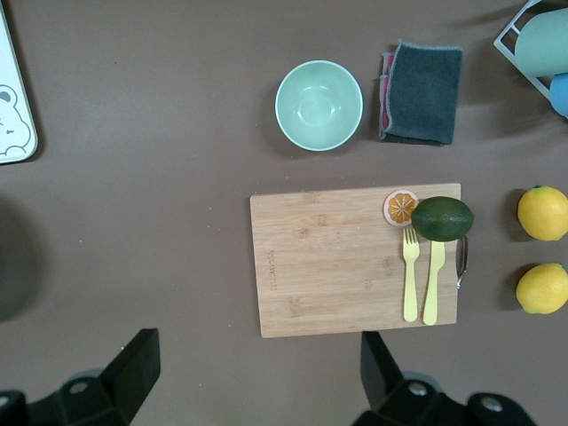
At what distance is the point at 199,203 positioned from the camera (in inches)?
21.42

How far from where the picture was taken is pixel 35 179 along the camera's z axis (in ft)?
1.743

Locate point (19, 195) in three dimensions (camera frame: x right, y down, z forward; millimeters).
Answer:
(-419, -30, 535)

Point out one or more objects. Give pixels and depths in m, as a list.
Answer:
- cutting board [337, 267]: 0.555 m

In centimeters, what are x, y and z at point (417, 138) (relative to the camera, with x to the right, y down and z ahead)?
(19.5, -11.4, 50.7)

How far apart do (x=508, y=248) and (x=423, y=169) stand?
0.199 meters

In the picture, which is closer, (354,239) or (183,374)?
(354,239)

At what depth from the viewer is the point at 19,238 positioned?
54.7cm

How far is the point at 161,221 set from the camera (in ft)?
1.797

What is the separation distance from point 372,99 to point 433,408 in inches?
19.35

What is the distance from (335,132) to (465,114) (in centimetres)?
21.1

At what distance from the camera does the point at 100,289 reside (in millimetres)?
565

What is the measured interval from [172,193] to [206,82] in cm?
17.7

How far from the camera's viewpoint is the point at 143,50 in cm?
50.3

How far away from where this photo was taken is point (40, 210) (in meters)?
0.540

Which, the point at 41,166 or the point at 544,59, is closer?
the point at 544,59

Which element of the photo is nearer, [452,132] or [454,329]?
[452,132]

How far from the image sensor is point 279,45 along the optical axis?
506 millimetres
